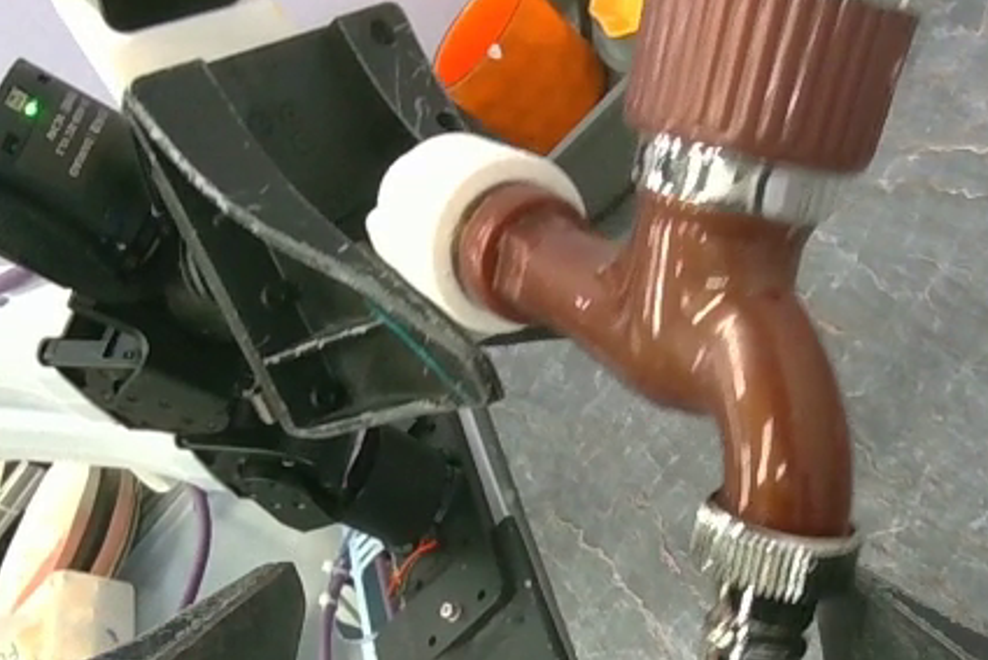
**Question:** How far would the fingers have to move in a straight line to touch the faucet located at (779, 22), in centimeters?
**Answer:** around 8.8 centimeters

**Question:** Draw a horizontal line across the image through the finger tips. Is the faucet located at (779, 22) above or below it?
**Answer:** above

